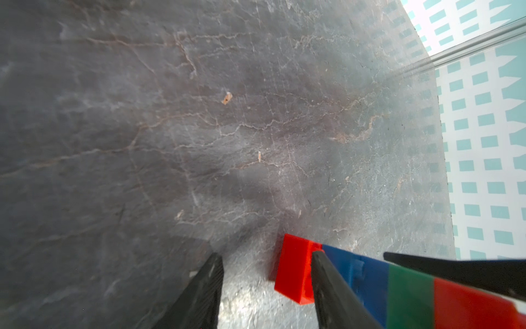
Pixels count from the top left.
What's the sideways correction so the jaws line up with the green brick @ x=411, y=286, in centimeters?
6.5 centimeters right
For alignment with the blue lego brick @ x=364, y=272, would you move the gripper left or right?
right
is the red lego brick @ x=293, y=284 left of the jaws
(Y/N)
N
